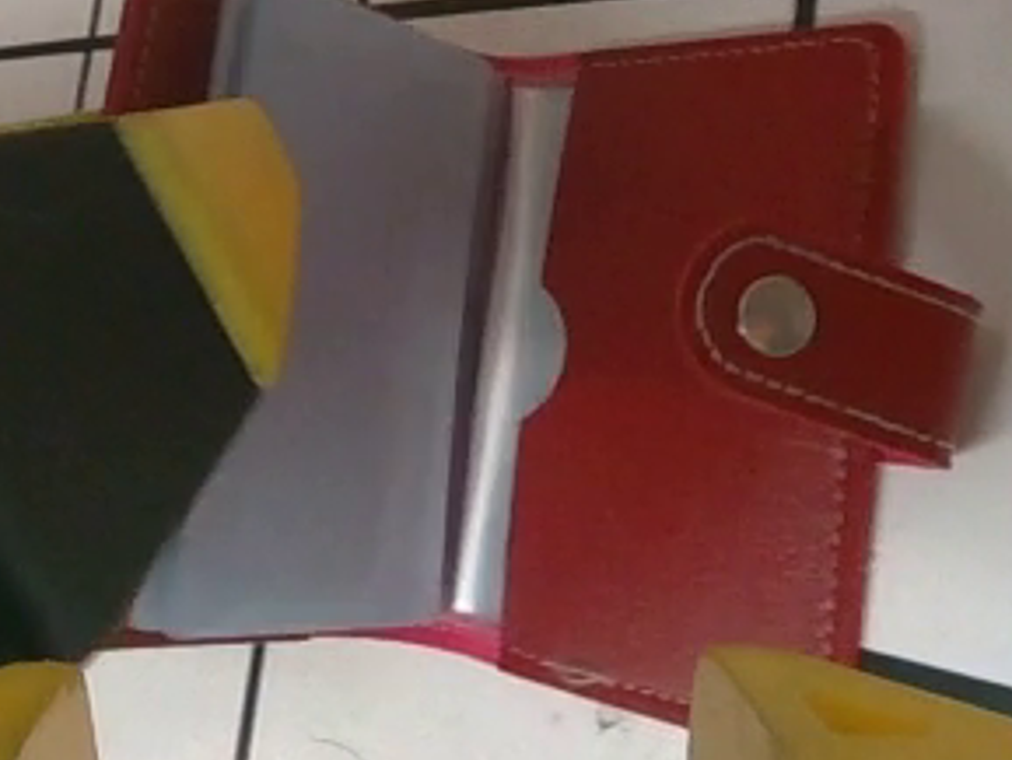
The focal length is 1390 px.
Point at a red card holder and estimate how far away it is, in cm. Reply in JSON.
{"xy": [758, 355], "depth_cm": 16.7}
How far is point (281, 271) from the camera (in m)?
0.169
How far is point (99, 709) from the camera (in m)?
0.303
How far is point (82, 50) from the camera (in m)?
0.358
